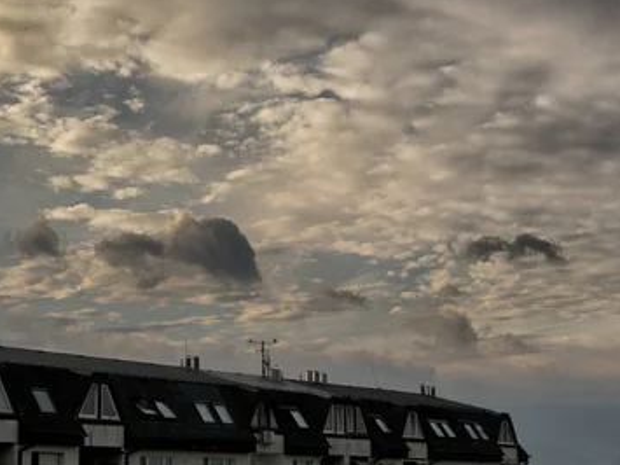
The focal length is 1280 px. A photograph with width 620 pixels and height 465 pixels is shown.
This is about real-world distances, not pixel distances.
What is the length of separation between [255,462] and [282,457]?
1.76 m

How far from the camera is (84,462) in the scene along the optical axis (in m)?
66.7

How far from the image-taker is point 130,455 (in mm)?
67982

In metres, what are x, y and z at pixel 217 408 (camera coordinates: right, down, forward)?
(-5.40, 10.27, 75.18)

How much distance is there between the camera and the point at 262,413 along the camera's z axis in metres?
77.3

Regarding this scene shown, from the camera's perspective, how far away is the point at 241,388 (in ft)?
255

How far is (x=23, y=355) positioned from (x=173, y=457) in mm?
9913

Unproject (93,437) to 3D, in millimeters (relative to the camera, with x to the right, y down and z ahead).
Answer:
(-11018, 10457, 65792)

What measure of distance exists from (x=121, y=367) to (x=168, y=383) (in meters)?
4.41

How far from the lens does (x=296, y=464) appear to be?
79.3 metres

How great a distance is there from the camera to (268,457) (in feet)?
256

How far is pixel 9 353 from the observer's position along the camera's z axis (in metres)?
69.8

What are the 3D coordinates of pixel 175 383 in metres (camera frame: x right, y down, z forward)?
(-7.67, 8.64, 73.58)

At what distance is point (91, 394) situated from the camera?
6648 centimetres

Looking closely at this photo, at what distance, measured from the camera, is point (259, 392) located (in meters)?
77.3

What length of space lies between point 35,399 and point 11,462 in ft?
11.0
